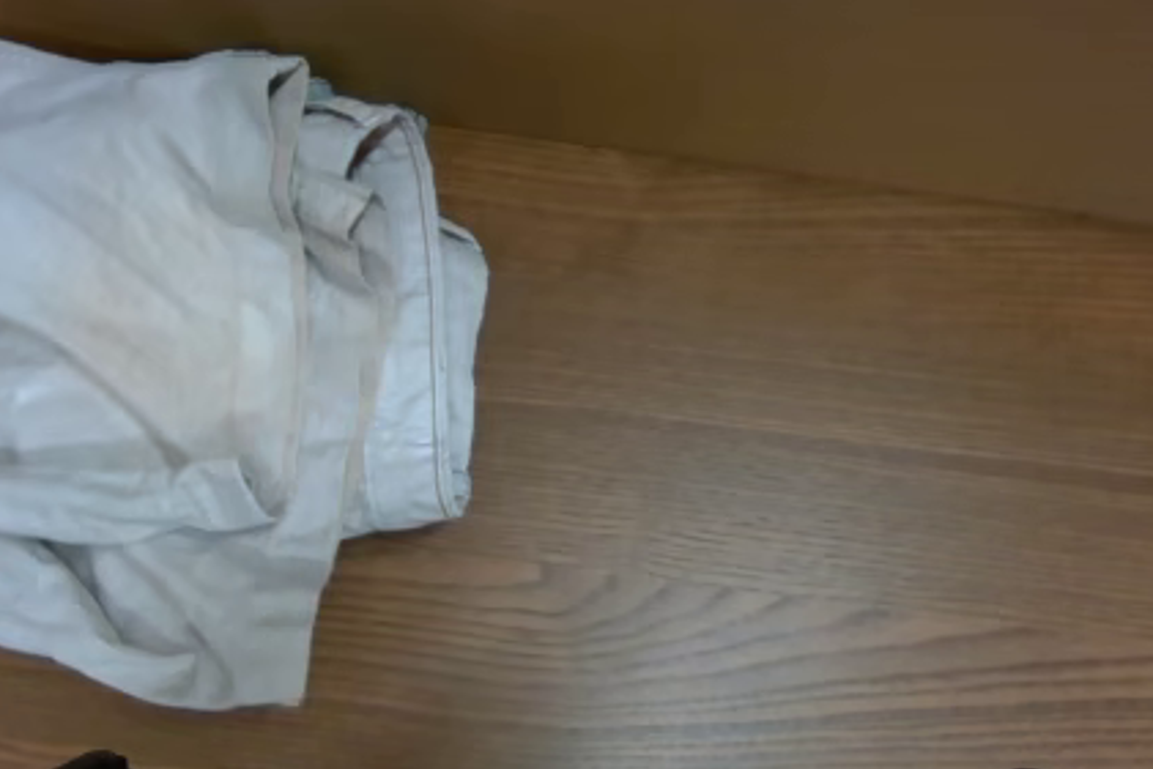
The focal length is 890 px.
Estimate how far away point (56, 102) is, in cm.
41.3
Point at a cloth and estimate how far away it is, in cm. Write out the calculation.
Pixel: (187, 283)
Opposite edges: (102, 680), (251, 52)
Apparent size = √((251 - 102)² + (680 - 52)²) = 645 px
Actual size ≈ 28.6 cm
Distance from the camera = focal length · actual size / apparent size = 890 · 28.6 / 645 = 39.5 cm
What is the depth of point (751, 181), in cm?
53.6
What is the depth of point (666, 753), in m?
0.455
